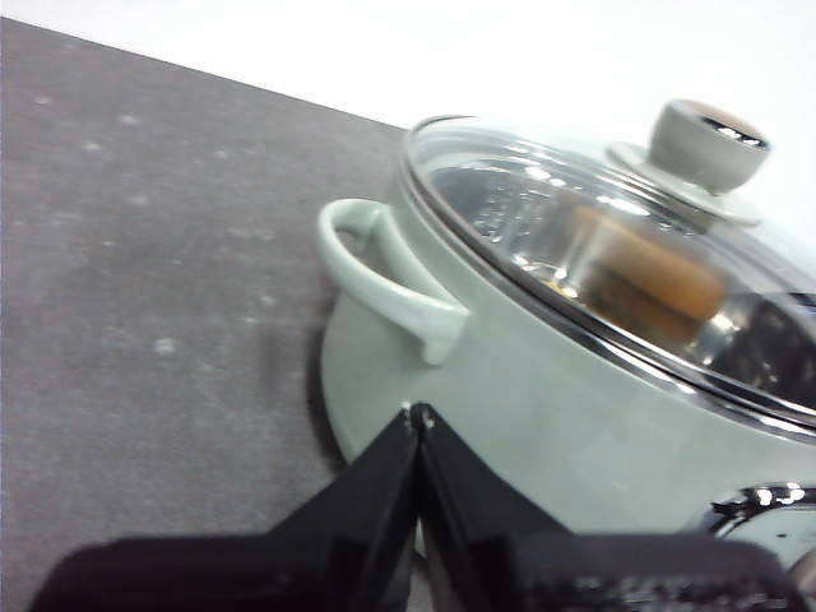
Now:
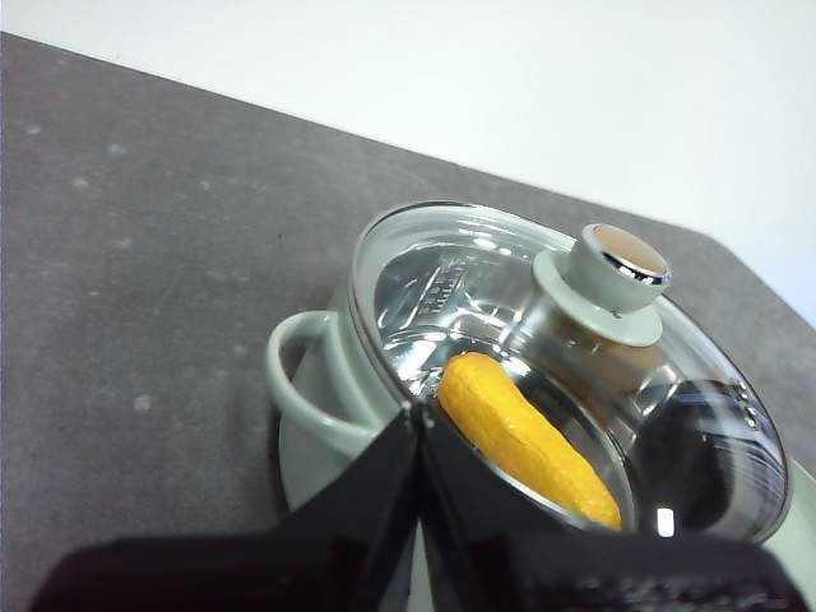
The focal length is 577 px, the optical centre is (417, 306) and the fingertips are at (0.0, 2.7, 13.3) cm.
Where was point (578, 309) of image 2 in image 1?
[671, 184]
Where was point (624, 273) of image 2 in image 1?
[725, 134]
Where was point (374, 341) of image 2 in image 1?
[443, 212]
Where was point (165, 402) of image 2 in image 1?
[189, 345]
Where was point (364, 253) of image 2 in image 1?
[415, 149]
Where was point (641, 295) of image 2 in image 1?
[743, 163]
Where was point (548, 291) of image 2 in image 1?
[633, 171]
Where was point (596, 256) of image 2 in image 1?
[690, 120]
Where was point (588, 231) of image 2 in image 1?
[677, 102]
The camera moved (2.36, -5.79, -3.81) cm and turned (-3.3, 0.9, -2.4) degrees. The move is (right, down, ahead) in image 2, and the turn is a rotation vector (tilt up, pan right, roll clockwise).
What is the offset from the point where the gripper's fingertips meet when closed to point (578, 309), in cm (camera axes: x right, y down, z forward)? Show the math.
Same point in image 1: (671, 184)
Lens distortion: small
Corrected for the turn = (671, 184) rotated by (3.3, -0.9, 2.4) degrees = (669, 160)
Parallax in y = 160 - 309 = -149 px
Pixels from centre = 160 - 306 = -146 px
Depth = (focal length * move down - pixels from centre * move ahead) / parallax = (577 * (-5.79) - (-146) * (-3.81)) / (-149) = (-3340.83 - 556.26) / (-149) = -3897.09 / (-149) = 26.2 cm
Right of the camera = (x - centre x) * depth / focal length = (578 - 417) * 26.2 / 577 = 7.3 cm
Down from the camera = (y - centre y) * depth / focal length = (309 - 306) * 26.2 / 577 = 0.1 cm
Offset = (right, down, depth) - fingertips = (7.3, 0.1, 26.2) - (0.0, 2.7, 13.3) = (7.3, -2.6, 12.9) cm
Between the fingers? no
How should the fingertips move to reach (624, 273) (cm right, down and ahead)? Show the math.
Same point in image 1: (725, 134)
Lens distortion: small
Corrected for the turn = (725, 134) rotated by (3.3, -0.9, 2.4) degrees = (727, 112)
Parallax in y = 112 - 273 = -161 px
Pixels from centre = 112 - 306 = -194 px
Depth = (focal length * move down - pixels from centre * move ahead) / parallax = (577 * (-5.79) - (-194) * (-3.81)) / (-161) = (-3340.83 - 739.14) / (-161) = -4079.97 / (-161) = 25.3 cm
Right of the camera = (x - centre x) * depth / focal length = (624 - 417) * 25.3 / 577 = 9.1 cm
Down from the camera = (y - centre y) * depth / focal length = (273 - 306) * 25.3 / 577 = -1.4 cm
Offset = (right, down, depth) - fingertips = (9.1, -1.4, 25.3) - (0.0, 2.7, 13.3) = (9.1, -4.1, 12.0) cm
Between the fingers? no
